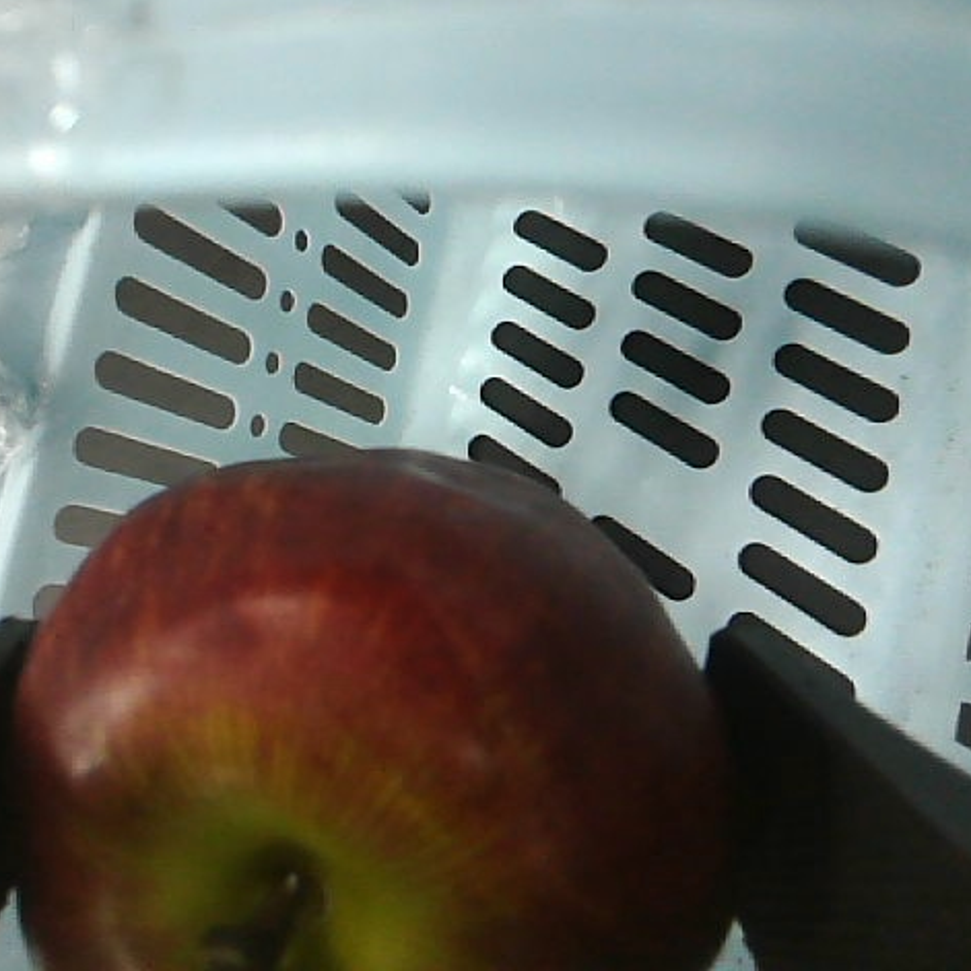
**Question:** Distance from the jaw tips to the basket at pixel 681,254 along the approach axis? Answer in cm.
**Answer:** 18.2

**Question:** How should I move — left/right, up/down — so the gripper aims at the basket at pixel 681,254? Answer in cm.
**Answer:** right by 8.2, then up by 1.9

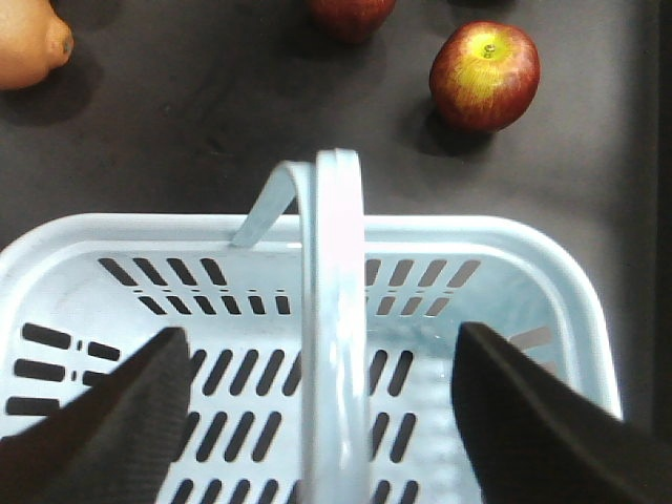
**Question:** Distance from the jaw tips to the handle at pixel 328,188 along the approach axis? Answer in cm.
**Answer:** 1.2

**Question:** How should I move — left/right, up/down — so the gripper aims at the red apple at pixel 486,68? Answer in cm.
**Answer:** right by 11.2, then up by 4.6

